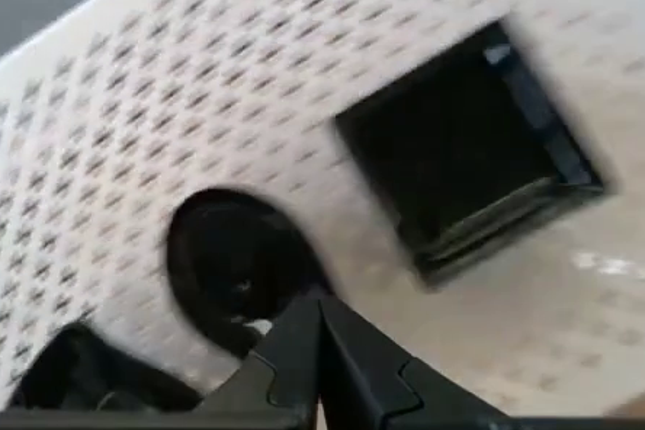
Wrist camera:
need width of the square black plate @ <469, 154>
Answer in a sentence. Edge to edge, the square black plate @ <469, 154> spans 0.060 m.
